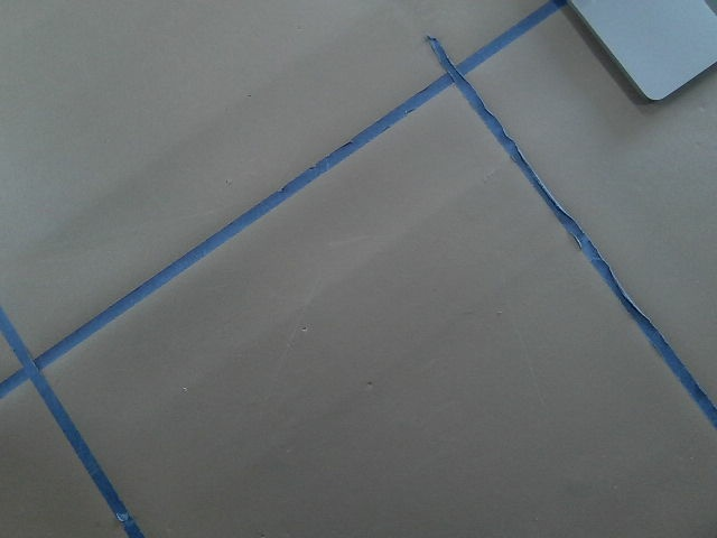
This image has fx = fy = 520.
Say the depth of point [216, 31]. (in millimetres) 422
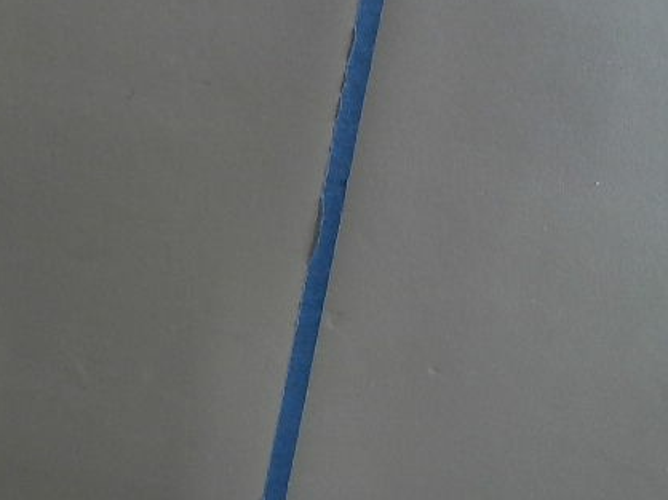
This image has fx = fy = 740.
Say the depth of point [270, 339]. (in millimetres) 321
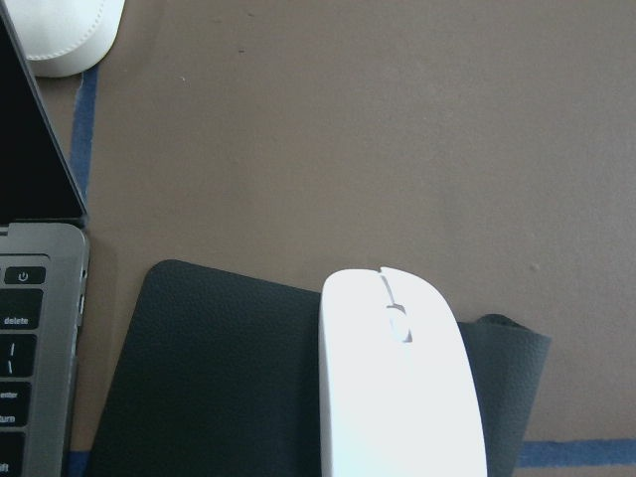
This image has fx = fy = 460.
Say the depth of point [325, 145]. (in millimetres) 211
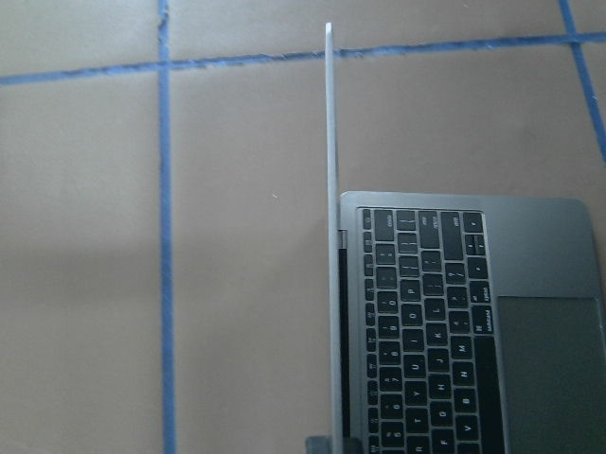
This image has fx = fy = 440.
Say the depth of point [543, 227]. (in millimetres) 355
